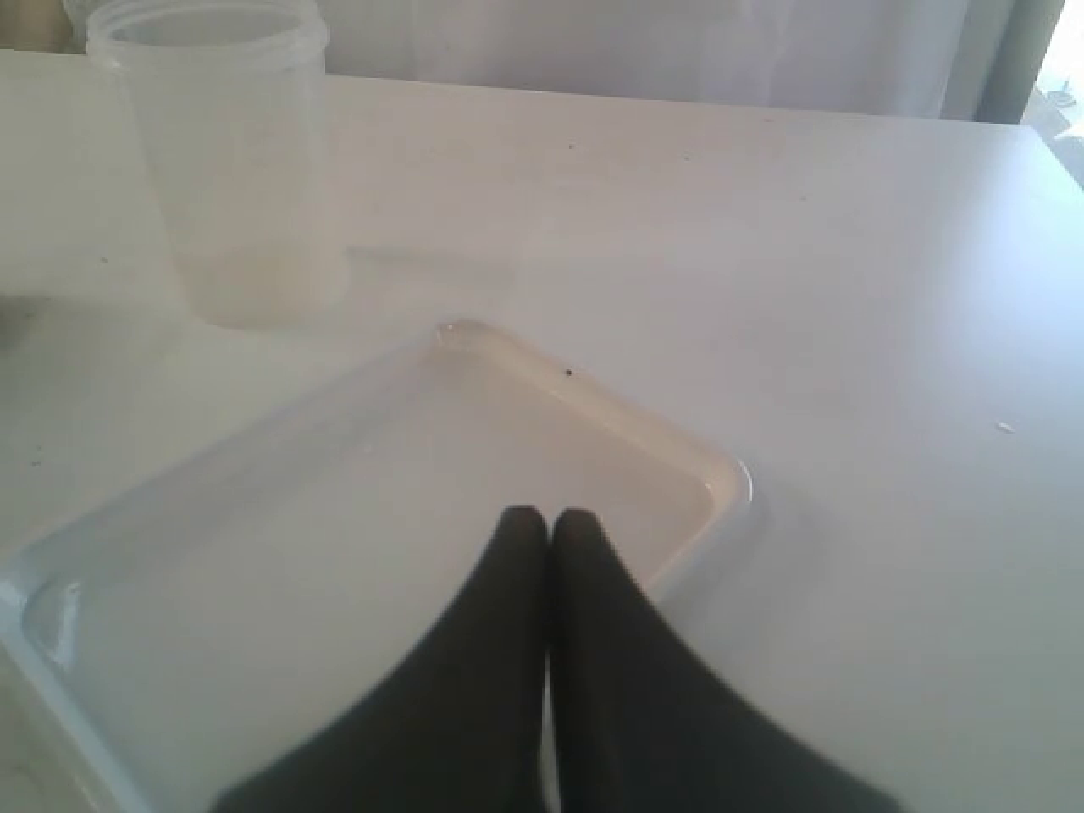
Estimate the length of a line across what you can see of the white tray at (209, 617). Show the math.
Actual span ~ 24.5 cm
Opposite edges: (36, 703), (647, 415)
Apparent span = sqrt((647 - 36)**2 + (703 - 415)**2) = 675 px
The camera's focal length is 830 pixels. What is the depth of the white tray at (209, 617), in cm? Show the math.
Depth = focal length * actual span / apparent span = 830 * 24.5 / 675 = 30.1 cm
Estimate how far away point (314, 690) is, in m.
0.268
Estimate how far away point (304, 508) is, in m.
0.329
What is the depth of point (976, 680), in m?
0.274
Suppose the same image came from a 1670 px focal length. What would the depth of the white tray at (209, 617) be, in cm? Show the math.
Depth = focal length * actual span / apparent span = 1670 * 24.5 / 675 = 60.6 cm
